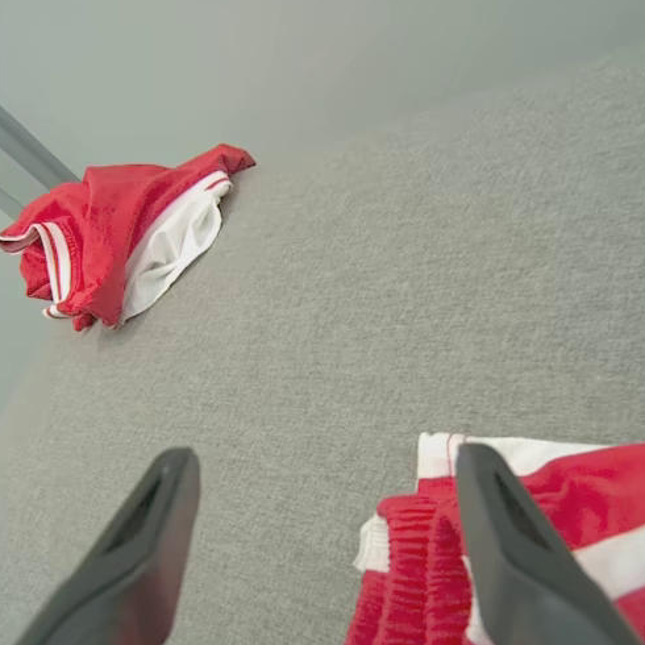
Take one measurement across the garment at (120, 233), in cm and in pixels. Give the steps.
Physical size ≈ 19.8 cm
Edge pixels: (29, 295), (243, 151)
Size in the image = √((243 − 29)² + (295 − 151)²) = 258 px
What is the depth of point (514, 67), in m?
0.625
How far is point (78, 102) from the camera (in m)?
0.924
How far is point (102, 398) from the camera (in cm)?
41.2
